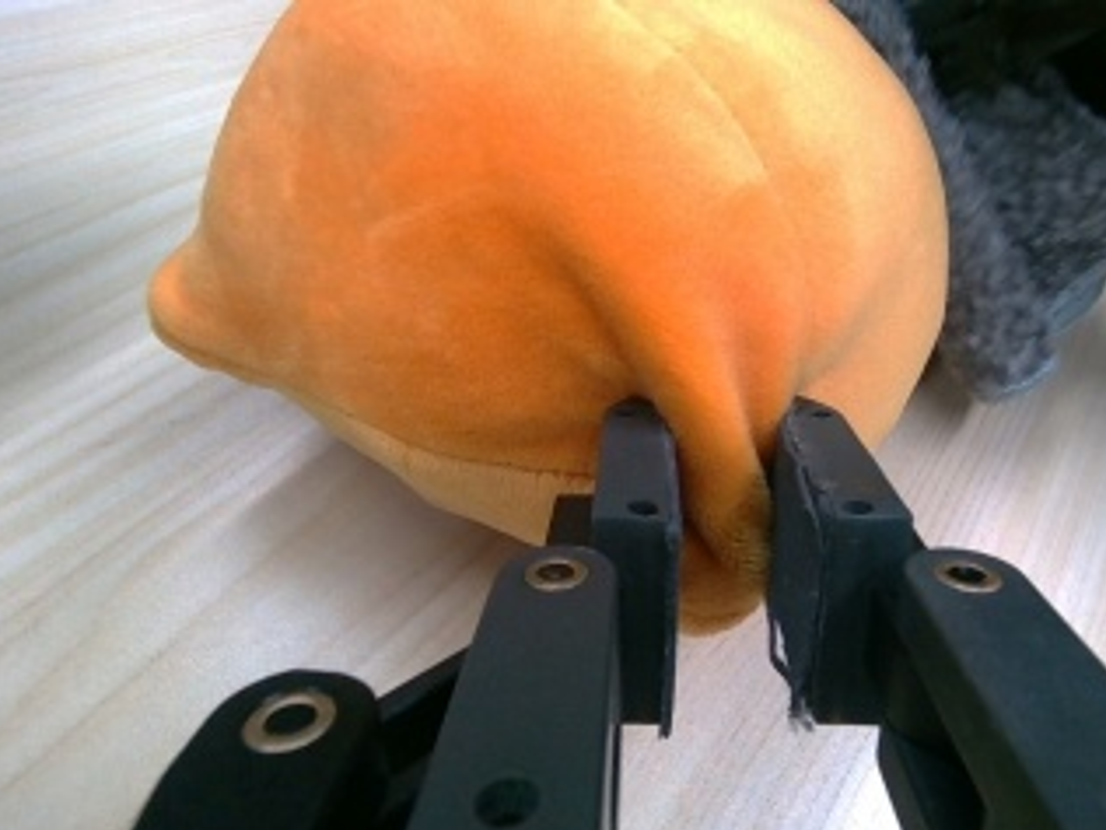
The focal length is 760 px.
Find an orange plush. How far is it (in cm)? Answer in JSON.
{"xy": [565, 204], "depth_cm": 8.2}
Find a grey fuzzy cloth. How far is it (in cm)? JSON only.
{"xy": [1065, 190], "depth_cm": 17.7}
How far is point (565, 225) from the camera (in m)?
0.083
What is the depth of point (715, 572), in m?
0.099
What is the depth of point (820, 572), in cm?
7.5
